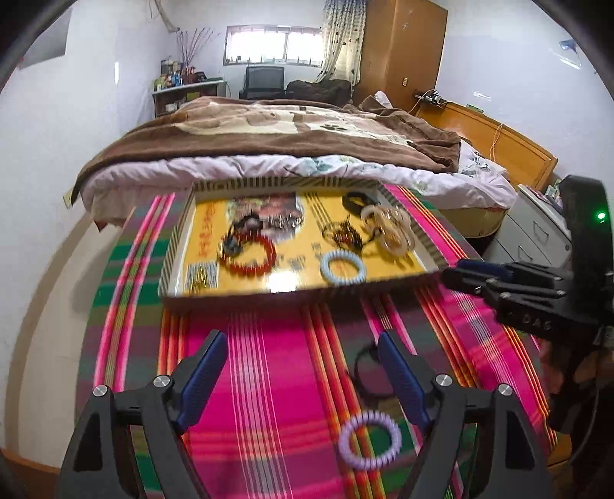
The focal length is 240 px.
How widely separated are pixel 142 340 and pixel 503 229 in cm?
129.2

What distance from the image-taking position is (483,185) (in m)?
0.81

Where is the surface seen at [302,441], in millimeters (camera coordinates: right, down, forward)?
(-2, 134, 147)

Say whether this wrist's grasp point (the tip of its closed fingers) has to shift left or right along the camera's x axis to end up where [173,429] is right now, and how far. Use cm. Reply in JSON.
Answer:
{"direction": "left", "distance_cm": 3.9}

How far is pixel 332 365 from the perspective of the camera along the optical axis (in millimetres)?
197

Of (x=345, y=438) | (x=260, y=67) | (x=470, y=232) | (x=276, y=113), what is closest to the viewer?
(x=345, y=438)

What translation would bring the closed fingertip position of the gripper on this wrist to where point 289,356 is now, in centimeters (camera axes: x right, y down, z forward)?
(-1.3, 4.3, 6.9)

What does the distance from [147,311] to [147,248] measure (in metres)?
0.11

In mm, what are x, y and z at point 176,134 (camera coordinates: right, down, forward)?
(-467, -489, 669)

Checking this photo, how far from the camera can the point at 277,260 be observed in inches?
10.78

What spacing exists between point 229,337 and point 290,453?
116 mm

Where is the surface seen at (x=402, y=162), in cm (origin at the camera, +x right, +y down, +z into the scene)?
(38.1, -41.1, 79.3)

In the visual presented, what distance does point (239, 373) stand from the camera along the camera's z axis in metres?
0.18

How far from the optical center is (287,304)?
8.95 inches

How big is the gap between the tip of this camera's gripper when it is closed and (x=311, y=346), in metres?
0.09

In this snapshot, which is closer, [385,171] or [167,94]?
[385,171]

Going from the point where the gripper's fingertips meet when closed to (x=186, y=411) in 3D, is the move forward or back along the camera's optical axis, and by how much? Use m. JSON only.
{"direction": "back", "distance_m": 0.067}

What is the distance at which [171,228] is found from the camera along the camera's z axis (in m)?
0.30

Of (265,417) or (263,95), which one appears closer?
(265,417)

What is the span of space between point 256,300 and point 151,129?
0.85 meters

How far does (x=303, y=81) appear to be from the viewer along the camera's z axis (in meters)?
2.06

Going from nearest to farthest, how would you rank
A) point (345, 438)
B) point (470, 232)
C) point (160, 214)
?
point (345, 438) → point (160, 214) → point (470, 232)

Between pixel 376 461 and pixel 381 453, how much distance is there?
0.039 ft

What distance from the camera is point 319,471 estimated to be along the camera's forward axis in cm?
12.9

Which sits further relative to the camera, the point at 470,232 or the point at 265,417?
the point at 470,232

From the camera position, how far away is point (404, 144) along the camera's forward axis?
1064mm

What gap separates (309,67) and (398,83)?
3.629ft
